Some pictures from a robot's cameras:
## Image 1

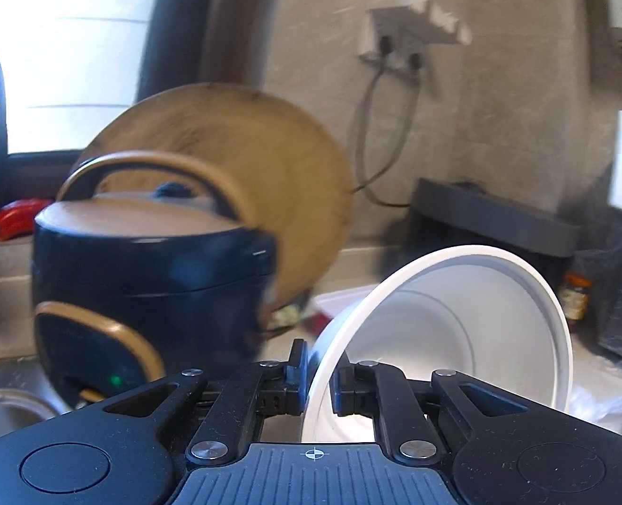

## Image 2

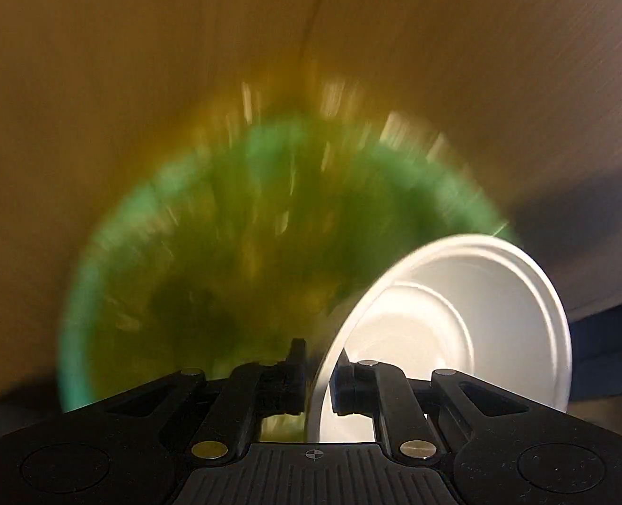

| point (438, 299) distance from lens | 163 mm |
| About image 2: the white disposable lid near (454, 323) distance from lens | 169 mm |
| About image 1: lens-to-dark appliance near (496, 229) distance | 479 mm |
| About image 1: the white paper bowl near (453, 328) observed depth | 170 mm |
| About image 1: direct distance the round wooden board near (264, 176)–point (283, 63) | 213 mm |
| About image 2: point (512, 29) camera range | 128 mm |
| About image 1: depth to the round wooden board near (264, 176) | 468 mm |
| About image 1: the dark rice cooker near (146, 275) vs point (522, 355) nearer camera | point (522, 355) |
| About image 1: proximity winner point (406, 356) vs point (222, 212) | point (406, 356) |
